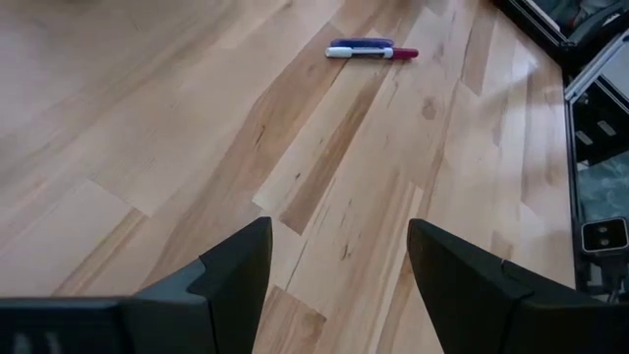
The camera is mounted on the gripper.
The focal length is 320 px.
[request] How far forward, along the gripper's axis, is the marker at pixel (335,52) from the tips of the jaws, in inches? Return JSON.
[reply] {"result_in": 10.0}
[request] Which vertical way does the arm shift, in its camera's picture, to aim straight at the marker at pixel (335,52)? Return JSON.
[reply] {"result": "up"}
